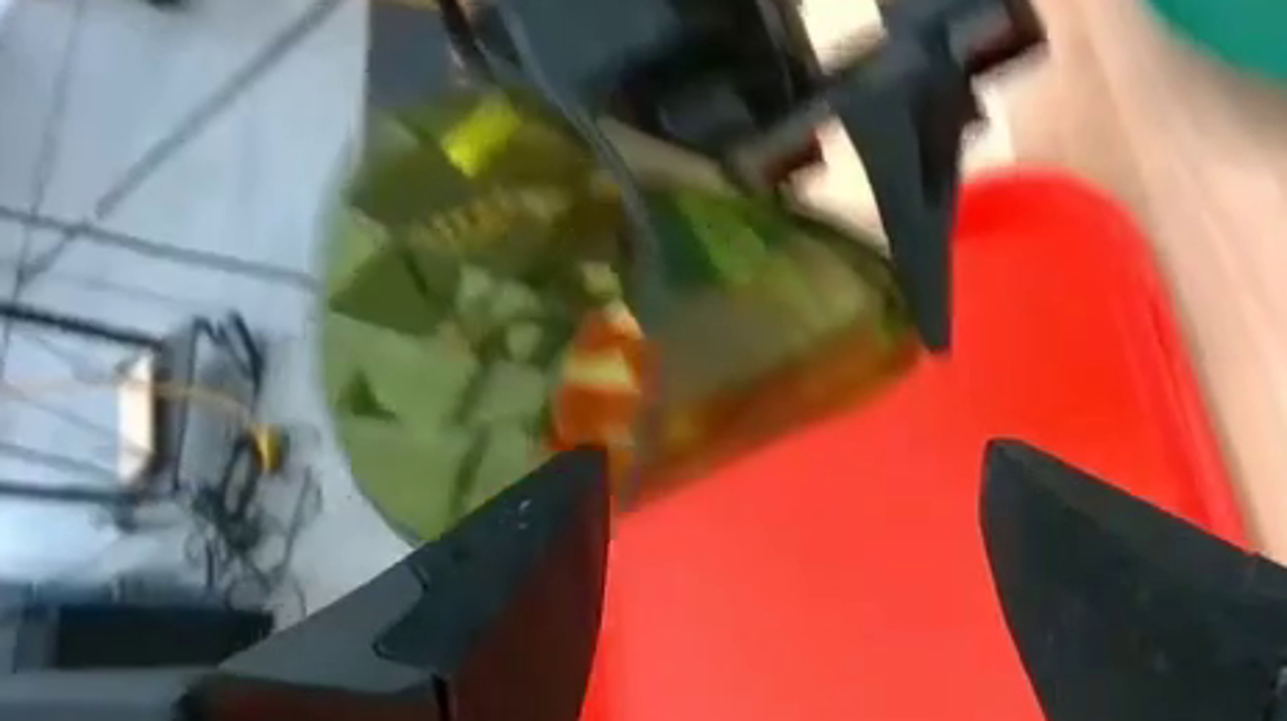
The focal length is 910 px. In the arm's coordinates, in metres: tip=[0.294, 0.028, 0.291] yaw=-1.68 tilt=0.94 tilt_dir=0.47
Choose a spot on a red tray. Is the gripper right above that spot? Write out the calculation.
Red tray: pixel (809, 702)
Spot straight below the gripper: (1234, 638)
Offset right in the image ≈ -0.188 m
Offset up in the image ≈ -0.020 m
Image right, in the arm's axes = (cos(yaw), sin(yaw)) = (cos(-1.68), sin(-1.68)) = (-0.109, -0.994)
Image up, in the arm's axes = (-sin(yaw), cos(yaw)) = (0.994, -0.109)
Move = offset right × image right + offset up × image up = -0.188 × (-0.109, -0.994) + (-0.020) × (0.994, -0.109) = (0.001, 0.189) m
Target = tip + move = (0.294, 0.028) + (0.001, 0.189) = (0.295, 0.217) m
Distance to move = √(0.001² + 0.189²) = 0.189 m
Lined up (within 0.02 m)? 0.189 ≥ 0.02, so no
